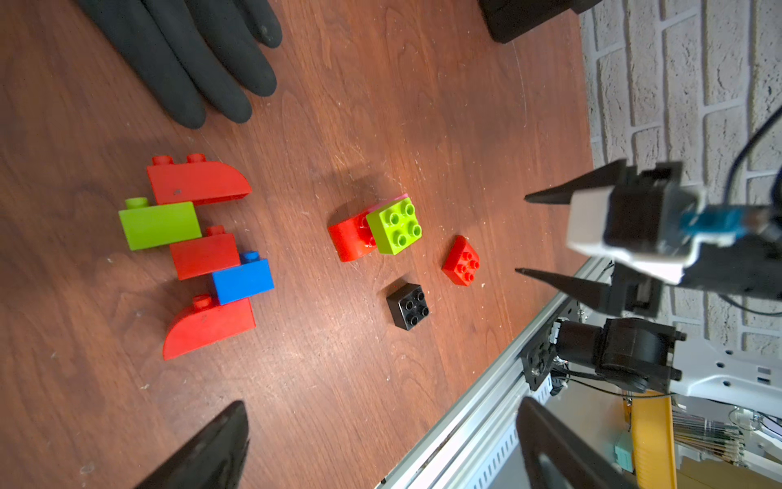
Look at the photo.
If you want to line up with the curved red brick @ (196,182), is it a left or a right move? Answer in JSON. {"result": "left"}
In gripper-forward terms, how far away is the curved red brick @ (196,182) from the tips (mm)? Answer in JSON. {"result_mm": 91}
